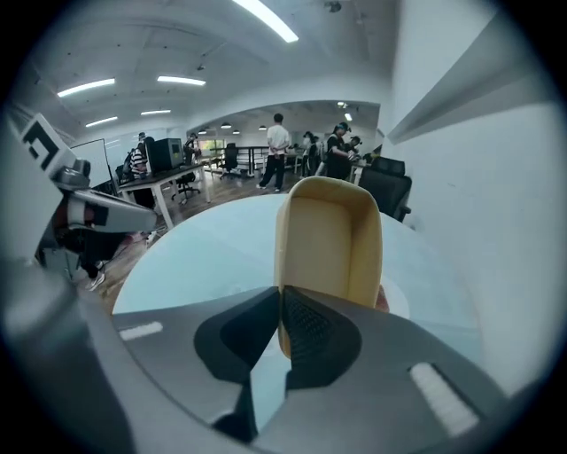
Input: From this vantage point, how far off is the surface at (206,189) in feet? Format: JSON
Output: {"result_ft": 7.6}
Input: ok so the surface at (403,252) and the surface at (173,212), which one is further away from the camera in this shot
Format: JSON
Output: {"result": "surface at (173,212)"}
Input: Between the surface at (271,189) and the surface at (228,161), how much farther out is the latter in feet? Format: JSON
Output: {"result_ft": 2.6}
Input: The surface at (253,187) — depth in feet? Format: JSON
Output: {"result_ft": 10.6}
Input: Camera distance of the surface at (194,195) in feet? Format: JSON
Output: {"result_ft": 9.1}
